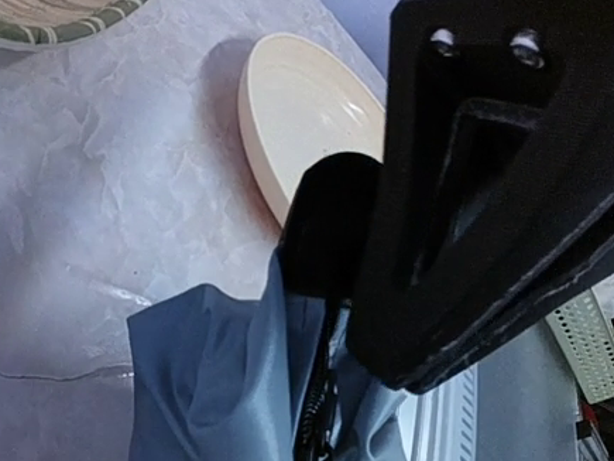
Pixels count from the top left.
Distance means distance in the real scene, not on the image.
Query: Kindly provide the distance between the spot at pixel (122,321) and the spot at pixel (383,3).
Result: ~20.5in
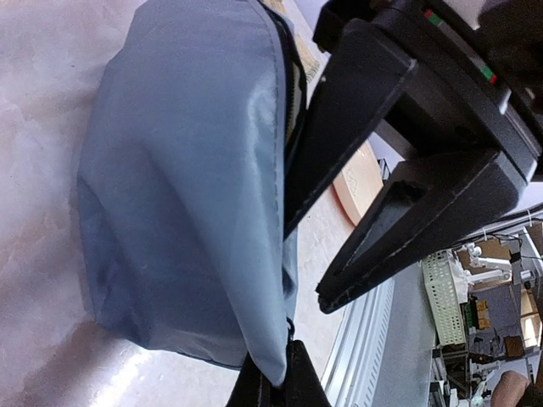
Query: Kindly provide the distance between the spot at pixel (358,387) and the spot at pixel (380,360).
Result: ~3.5in
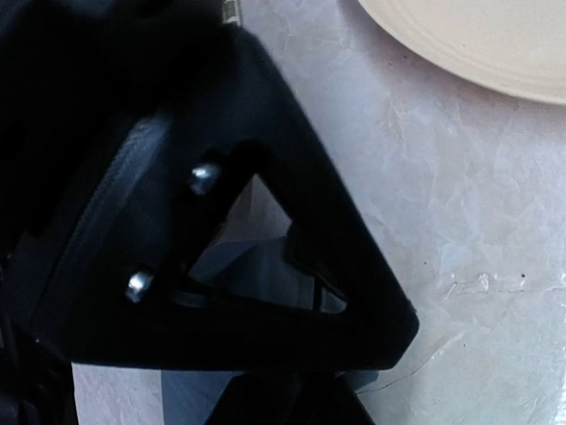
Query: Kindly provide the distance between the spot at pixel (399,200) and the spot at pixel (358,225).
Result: ~3.8in
